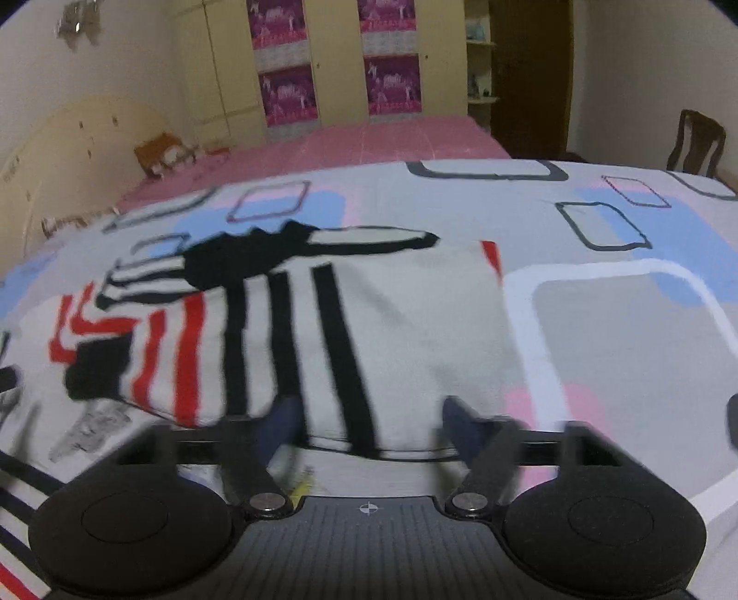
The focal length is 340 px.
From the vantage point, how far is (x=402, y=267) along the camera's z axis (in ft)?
0.909

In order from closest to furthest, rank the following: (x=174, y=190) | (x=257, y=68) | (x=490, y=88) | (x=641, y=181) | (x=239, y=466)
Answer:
(x=239, y=466) → (x=641, y=181) → (x=174, y=190) → (x=257, y=68) → (x=490, y=88)

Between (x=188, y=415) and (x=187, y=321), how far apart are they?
91 mm

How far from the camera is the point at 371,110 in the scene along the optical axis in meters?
2.185

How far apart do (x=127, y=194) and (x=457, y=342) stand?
1.901 metres

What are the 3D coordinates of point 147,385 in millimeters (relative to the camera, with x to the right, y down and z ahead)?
(-158, 47, 205)

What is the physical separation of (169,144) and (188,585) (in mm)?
2267

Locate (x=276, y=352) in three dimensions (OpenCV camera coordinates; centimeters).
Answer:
(-6.4, 2.2, 23.0)

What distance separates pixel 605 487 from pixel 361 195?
425 millimetres

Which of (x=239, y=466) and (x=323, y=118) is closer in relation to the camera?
(x=239, y=466)

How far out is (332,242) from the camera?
1.085ft

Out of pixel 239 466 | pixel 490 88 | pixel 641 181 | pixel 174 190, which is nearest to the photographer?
pixel 239 466

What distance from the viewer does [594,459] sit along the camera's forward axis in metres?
0.069

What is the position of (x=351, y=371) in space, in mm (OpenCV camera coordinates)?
(-11, 32, 214)

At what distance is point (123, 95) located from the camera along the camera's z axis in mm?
1250

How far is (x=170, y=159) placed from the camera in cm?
159.4

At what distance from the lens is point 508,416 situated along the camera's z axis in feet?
0.615

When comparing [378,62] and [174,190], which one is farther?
[378,62]

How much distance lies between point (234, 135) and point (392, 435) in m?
2.732

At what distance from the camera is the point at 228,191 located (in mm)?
506

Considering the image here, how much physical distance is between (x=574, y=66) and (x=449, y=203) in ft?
10.923

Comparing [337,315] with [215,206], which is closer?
[337,315]

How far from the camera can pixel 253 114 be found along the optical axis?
2139 mm
